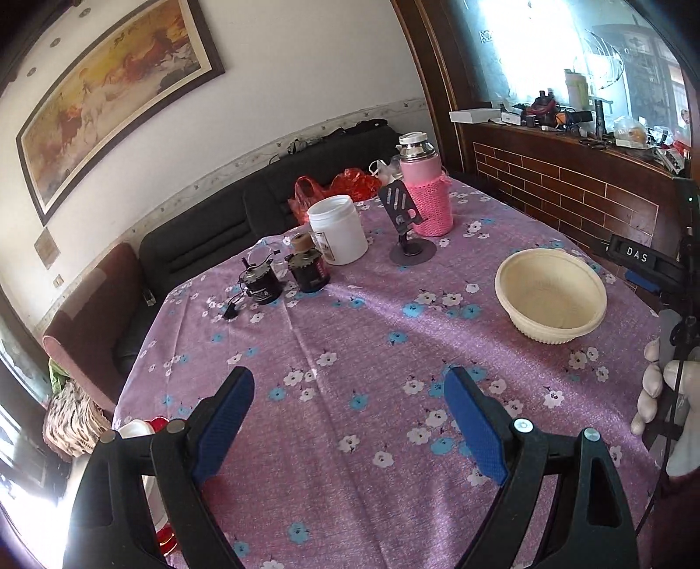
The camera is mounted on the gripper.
The point at (537, 266) and the point at (434, 215): which of them is farther from the lens?
The point at (434, 215)
The point at (505, 279) is how far from the camera? Give it in inches. Spell it out.
Eleven inches
Depth-wise, which is further back, the point at (148, 204) or the point at (334, 282)?
The point at (148, 204)
In this photo, does the point at (405, 496) lie less than 4.1 inches from the point the shot was taken from? Return a boolean.
False
how about the point at (554, 395), is it farther than 3.9 inches from the camera
Return a boolean.
True
